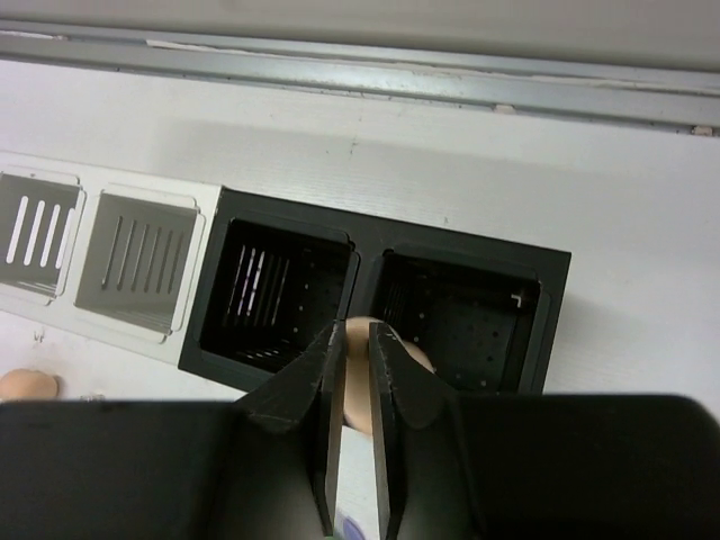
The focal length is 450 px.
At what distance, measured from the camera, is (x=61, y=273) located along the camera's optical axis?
0.277 m

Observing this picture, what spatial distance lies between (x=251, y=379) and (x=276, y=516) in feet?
0.605

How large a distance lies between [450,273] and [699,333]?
0.591ft

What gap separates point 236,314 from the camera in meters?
0.276

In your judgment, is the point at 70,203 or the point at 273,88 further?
the point at 273,88

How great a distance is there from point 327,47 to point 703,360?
0.385 metres

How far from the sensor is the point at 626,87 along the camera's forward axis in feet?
1.102

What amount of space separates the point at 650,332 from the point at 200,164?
391 mm

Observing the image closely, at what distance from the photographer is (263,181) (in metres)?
0.393

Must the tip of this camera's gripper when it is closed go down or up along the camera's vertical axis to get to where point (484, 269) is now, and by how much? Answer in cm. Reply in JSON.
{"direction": "up", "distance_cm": 2.0}

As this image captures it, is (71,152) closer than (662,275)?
No

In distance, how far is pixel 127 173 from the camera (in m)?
0.274

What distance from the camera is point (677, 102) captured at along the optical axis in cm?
32.3

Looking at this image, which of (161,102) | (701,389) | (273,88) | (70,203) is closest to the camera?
(701,389)

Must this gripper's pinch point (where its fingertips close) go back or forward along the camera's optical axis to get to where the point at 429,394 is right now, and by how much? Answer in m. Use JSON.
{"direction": "back", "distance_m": 0.066}

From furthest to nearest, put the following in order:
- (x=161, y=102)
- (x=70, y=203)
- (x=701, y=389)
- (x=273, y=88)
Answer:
(x=161, y=102) > (x=273, y=88) > (x=70, y=203) > (x=701, y=389)

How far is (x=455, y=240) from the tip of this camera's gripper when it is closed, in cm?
8.9

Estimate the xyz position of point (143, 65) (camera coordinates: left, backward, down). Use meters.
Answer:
(0.225, -0.463, -0.214)

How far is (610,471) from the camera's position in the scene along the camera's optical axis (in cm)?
3.0

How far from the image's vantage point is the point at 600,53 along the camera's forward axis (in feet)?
1.102

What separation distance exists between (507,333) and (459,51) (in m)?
0.242

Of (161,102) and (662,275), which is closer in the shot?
(662,275)

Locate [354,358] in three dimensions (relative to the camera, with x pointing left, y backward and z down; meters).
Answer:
(0.000, -0.145, 0.029)

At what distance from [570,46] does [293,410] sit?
37.0 cm

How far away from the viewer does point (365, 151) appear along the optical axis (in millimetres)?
371

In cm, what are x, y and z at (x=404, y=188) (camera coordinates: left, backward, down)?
(-3.9, -35.8, -6.4)

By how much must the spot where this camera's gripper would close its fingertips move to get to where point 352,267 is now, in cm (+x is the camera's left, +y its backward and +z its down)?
(0.2, -7.8, -2.1)
